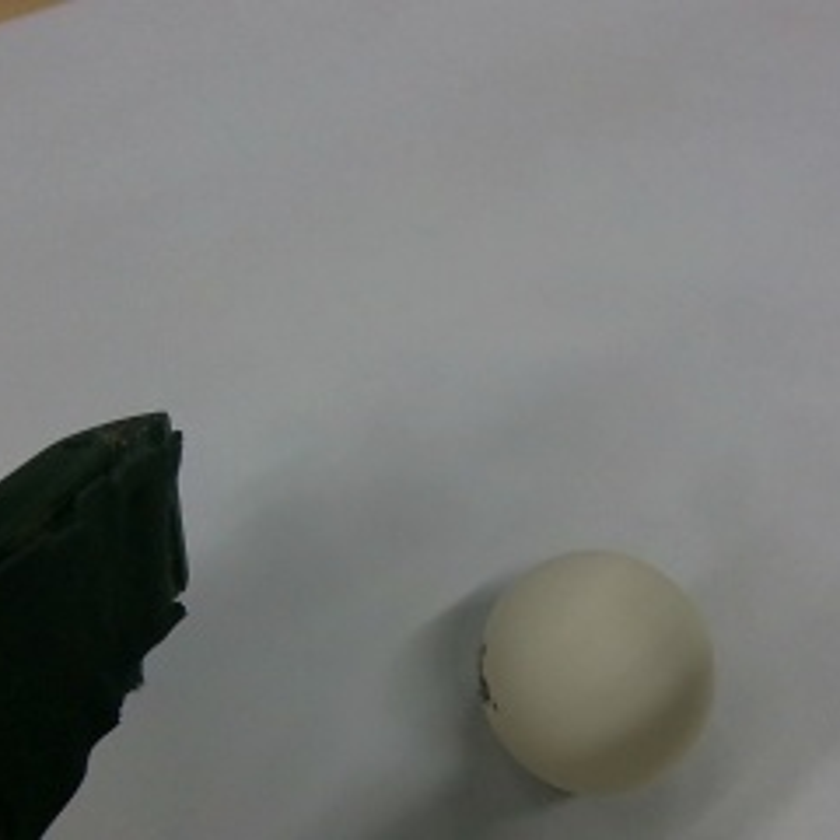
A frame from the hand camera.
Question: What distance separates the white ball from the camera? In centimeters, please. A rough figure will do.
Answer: 12 cm

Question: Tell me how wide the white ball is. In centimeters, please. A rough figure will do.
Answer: 4 cm

